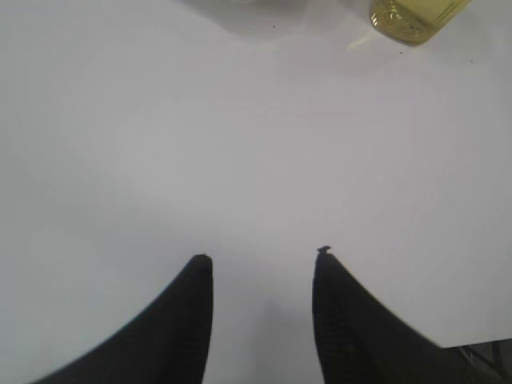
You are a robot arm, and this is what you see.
Input: Tell me the distance from the viewpoint to the bottle.
Output: The bottle sits about 33.3 cm away.
Input: Operator question: how far should I jog the arm left/right and up/down to center on the bottle?
Output: Move 12.6 cm right and 7.6 cm up.
